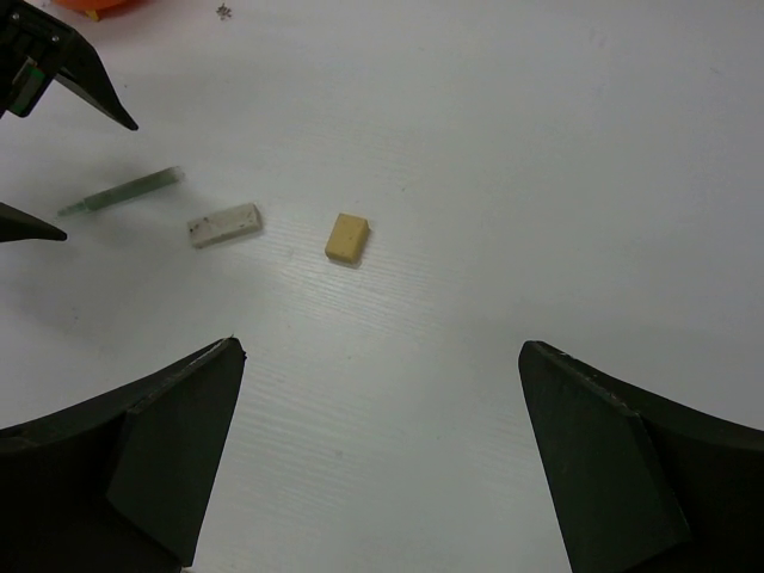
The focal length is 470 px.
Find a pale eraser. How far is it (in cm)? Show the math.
Pixel: (236, 221)
Endpoints: (189, 236), (259, 215)
Size in the image = √((259 - 189)² + (236 - 215)²) = 73 px
Real size ≈ 5.5 cm
Distance = focal length · real size / size in the image = 470 · 5.5 / 73 = 35.4 cm
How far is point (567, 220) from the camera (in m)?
0.333
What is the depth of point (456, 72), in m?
0.391
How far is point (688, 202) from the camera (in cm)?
32.8
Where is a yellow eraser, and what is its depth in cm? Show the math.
Pixel: (349, 238)
Endpoints: (339, 261), (356, 216)
Size in the image = √((356 - 339)² + (261 - 216)²) = 48 px
Real size ≈ 3.5 cm
Distance = focal length · real size / size in the image = 470 · 3.5 / 48 = 34.3 cm
